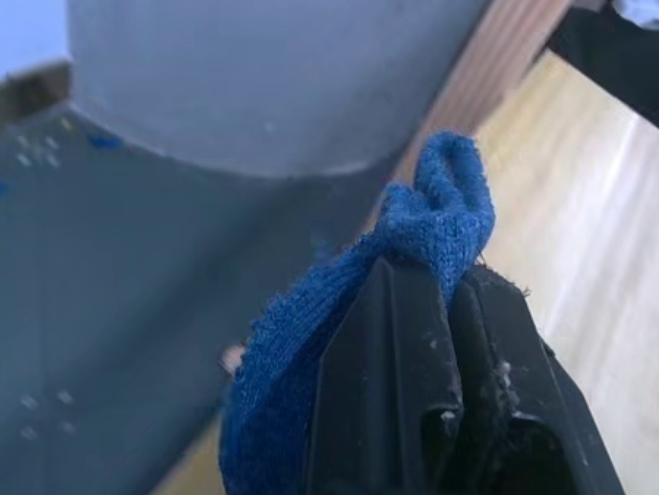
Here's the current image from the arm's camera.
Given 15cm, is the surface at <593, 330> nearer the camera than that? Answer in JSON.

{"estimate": false}

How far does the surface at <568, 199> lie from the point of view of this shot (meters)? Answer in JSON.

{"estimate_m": 0.345}

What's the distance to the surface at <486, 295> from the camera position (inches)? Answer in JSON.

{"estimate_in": 3.2}

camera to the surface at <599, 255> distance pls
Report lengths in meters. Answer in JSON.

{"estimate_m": 0.317}

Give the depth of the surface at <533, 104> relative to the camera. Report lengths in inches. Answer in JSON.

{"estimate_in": 16.1}

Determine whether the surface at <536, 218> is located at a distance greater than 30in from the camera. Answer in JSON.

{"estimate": false}

